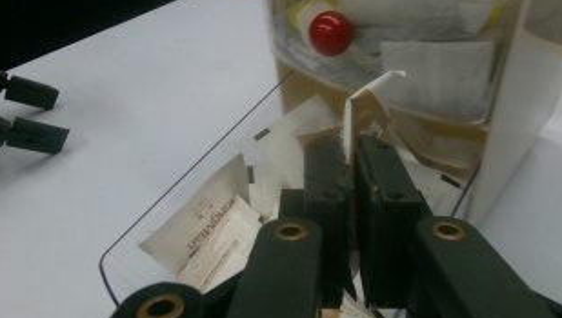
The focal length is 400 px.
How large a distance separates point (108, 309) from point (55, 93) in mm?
252

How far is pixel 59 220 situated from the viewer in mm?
288

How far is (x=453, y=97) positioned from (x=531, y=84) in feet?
0.196

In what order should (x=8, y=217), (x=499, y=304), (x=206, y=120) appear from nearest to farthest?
1. (x=499, y=304)
2. (x=8, y=217)
3. (x=206, y=120)

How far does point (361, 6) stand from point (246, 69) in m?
0.278

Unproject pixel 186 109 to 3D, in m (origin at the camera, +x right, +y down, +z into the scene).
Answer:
(-0.087, -0.046, 0.372)

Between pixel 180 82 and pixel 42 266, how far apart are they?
0.214 meters

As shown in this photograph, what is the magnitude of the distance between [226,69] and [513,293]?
1.285 ft

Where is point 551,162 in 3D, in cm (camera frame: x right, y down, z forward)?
(19.1, 0.3, 26.4)

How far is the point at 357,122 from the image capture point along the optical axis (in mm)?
110

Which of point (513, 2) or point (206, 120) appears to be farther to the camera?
point (206, 120)

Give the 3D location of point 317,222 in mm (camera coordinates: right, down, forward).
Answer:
(7, 13, 80)

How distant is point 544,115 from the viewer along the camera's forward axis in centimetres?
24.6

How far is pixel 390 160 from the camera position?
90 mm

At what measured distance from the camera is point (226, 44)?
463 mm

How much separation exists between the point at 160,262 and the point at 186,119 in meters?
0.179

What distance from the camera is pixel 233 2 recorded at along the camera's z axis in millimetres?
562

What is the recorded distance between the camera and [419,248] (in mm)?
69

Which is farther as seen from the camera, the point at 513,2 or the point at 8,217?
the point at 8,217

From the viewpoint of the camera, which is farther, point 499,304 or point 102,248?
point 102,248

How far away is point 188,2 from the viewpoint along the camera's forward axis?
1.903 ft

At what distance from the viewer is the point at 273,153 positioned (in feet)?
0.712

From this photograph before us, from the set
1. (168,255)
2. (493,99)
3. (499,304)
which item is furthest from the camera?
(168,255)
